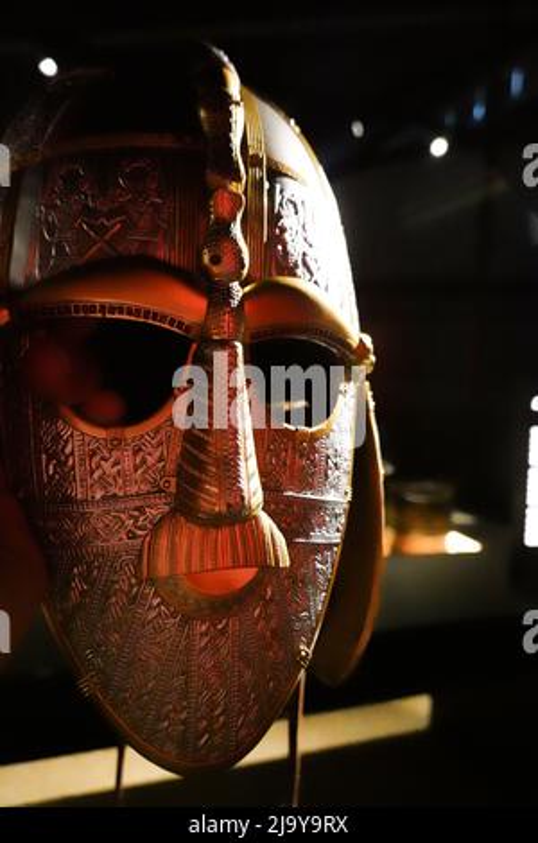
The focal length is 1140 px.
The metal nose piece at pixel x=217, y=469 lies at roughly 486mm from the camera.
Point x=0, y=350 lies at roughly 518mm from the camera.
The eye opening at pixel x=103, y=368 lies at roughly 516mm from the camera.
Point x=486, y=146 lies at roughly 723mm from the camera.
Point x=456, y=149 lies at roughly 735mm from the camera.
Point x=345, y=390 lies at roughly 549mm from the camera.
